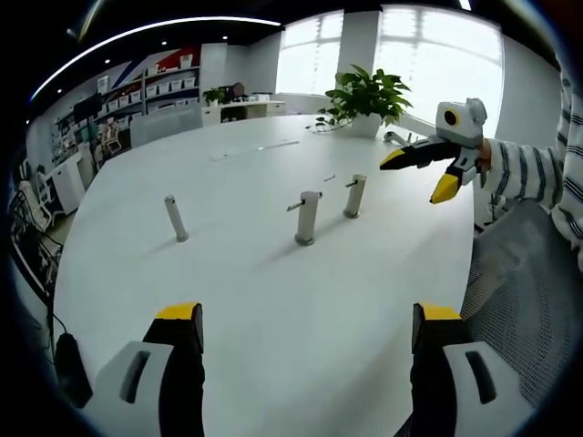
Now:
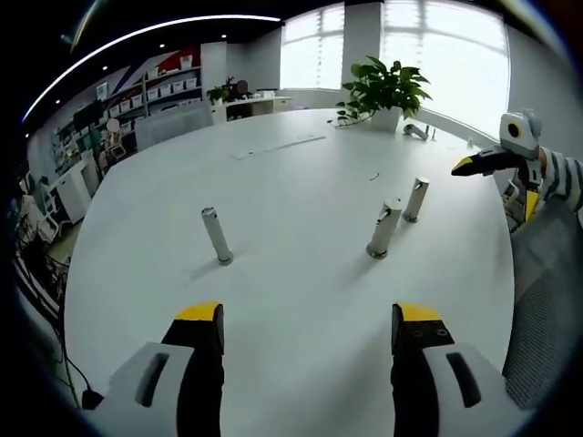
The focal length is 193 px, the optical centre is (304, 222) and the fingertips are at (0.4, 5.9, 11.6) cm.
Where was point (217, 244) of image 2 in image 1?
[175, 224]
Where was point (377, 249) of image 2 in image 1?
[303, 237]
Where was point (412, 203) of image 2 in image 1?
[351, 200]
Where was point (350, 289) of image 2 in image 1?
[269, 267]
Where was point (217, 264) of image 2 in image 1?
[175, 241]
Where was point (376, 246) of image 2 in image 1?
[302, 234]
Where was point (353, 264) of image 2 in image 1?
[278, 249]
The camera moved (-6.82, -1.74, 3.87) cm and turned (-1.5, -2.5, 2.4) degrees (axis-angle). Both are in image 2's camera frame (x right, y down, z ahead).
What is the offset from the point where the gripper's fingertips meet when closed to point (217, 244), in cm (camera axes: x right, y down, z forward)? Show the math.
In image 1: (175, 224)
Lens distortion: too large to triangulate
Estimated depth ≈ 17.0 cm
Right of the camera ≈ -8.3 cm
Down from the camera ≈ 2.1 cm
From the fingertips = (right, down, depth) - fingertips = (-8.3, 2.1, 17.0) - (0.4, 5.9, 11.6) = (-8.7, -3.8, 5.4) cm
Is that point where the fingertips would close? no
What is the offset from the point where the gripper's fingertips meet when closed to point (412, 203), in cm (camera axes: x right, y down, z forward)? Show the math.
In image 1: (351, 200)
Lens distortion: too large to triangulate
Estimated depth ≈ 23.4 cm
Right of the camera ≈ 14.8 cm
Down from the camera ≈ -2.6 cm
From the fingertips = (right, down, depth) - fingertips = (14.8, -2.6, 23.4) - (0.4, 5.9, 11.6) = (14.4, -8.5, 11.8) cm
Is that point where the fingertips would close? no
